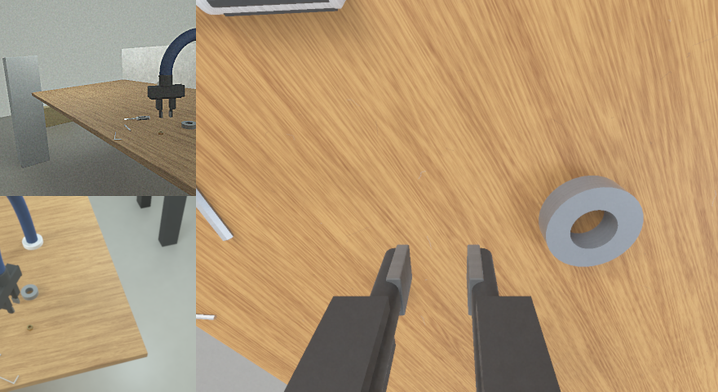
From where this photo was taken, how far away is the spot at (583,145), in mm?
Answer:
178 millimetres.
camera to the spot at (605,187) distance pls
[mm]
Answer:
171 millimetres.
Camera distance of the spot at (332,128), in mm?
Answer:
172 millimetres.
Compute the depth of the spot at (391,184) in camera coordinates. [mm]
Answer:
190 millimetres.
